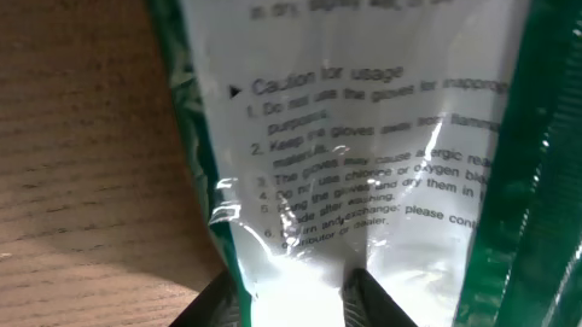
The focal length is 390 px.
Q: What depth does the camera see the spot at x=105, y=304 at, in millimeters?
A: 93 millimeters
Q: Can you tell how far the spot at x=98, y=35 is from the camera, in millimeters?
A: 63 millimeters
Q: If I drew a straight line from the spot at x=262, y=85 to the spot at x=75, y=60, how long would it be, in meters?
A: 0.031 meters
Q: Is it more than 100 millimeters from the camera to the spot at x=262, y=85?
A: No
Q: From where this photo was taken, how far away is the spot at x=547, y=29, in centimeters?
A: 6.8 centimeters
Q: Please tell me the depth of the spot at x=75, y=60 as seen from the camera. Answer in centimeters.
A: 6.4 centimeters
